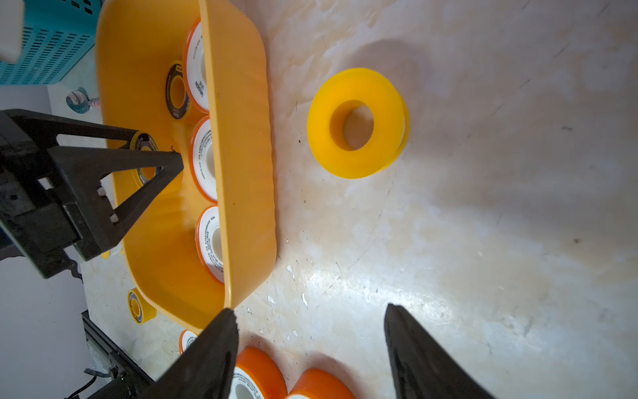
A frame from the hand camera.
To bring the plain yellow spool at 357,86 toward the small yellow black-faced spool at 178,101, should the gripper drag it leftward in the image?
yes
A time-of-flight sensor at the camera times light round trips. Which gives the longer round trip: the orange spool at 317,384 or the plain yellow spool at 357,86?
the orange spool
If a card slides sideways across the lens and the small yellow black-faced spool at 178,101 is still visible after the plain yellow spool at 357,86 is hidden, which side did the card come from, right or left?
right
If you ran a tape measure from the lens to each object, which of the plain yellow spool at 357,86 or the small yellow black-faced spool at 178,101 would give the larger reading?
the small yellow black-faced spool
Would the plain yellow spool at 357,86 have a smaller row number than the orange spool at 317,384 in an image array where row 0 is the top?
yes
